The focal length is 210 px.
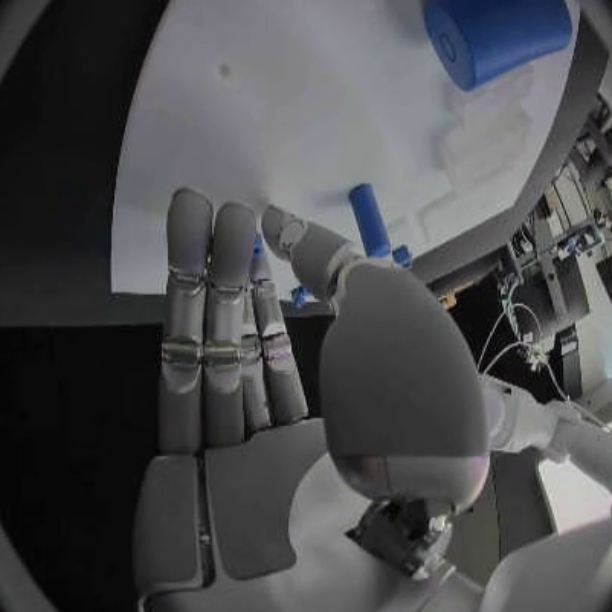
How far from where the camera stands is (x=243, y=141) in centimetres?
7.9

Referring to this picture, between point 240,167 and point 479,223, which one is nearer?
point 240,167

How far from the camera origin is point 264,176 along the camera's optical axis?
4.04 inches

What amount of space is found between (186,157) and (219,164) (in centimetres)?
1.6

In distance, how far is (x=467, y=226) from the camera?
244mm

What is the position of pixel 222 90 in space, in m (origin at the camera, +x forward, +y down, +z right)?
(0.057, -0.065, -0.032)

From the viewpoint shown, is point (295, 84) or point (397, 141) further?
point (397, 141)

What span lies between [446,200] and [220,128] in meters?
0.21

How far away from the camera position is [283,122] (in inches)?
3.07

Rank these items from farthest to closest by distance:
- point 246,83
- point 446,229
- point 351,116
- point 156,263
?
point 446,229, point 156,263, point 351,116, point 246,83

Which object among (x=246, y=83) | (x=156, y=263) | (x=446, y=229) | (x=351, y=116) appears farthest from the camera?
(x=446, y=229)

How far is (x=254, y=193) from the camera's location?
111 millimetres

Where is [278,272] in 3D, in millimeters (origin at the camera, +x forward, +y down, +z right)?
(221, -30, -30)

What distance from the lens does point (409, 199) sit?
161mm

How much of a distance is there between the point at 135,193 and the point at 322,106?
0.321ft

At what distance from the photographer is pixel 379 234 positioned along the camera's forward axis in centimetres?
11.2

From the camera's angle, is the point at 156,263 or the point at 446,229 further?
the point at 446,229

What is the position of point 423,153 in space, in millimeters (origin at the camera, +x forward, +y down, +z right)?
(113, -86, 82)

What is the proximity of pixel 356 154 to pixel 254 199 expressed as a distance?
6.5cm

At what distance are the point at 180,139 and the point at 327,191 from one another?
0.306 ft

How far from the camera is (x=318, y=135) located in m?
0.09

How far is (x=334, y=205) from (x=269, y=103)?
0.280ft

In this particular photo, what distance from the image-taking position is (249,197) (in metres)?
0.11
